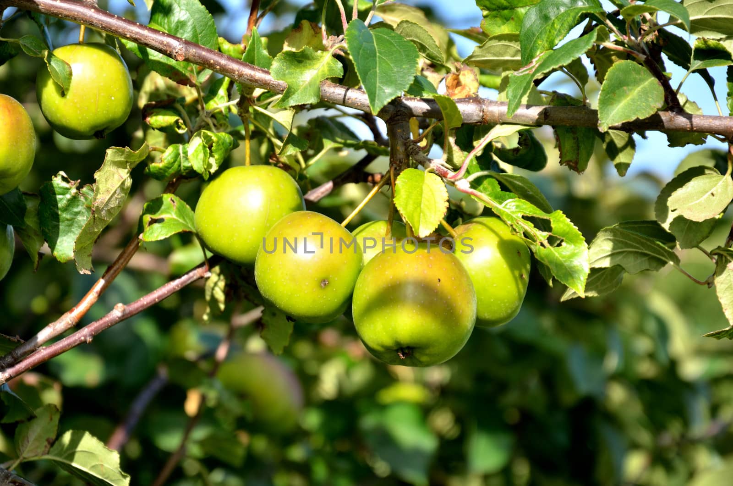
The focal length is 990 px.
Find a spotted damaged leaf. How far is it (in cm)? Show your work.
Position in the image: (166, 218)
Edge pixels: (142, 226), (190, 209)
Apparent size = √((190 - 142)² + (226 - 209)²) = 51 px
True size ≈ 3.1 cm
Depth = focal length × true size / apparent size = 990 × 3.1 / 51 = 60.2 cm
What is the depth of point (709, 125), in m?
0.570
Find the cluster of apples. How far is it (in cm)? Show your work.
Position in the image: (364, 268)
Edge pixels: (194, 218), (516, 312)
Apparent size = √((516 - 194)² + (312 - 218)²) = 335 px
True size ≈ 18.9 cm
Depth = focal length × true size / apparent size = 990 × 18.9 / 335 = 55.9 cm
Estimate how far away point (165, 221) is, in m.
0.597
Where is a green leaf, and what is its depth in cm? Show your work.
Position in the image: (106, 199)
Edge pixels: (77, 269), (128, 149)
Apparent size = √((128 - 77)² + (269 - 149)²) = 130 px
True size ≈ 7.5 cm
Depth = focal length × true size / apparent size = 990 × 7.5 / 130 = 57.1 cm
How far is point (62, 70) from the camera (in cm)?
56.1
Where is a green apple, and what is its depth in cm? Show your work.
Position in the image: (415, 306)
Edge pixels: (355, 325), (472, 284)
Apparent size = √((472 - 355)² + (325 - 284)²) = 124 px
True size ≈ 6.8 cm
Depth = focal length × true size / apparent size = 990 × 6.8 / 124 = 54.3 cm
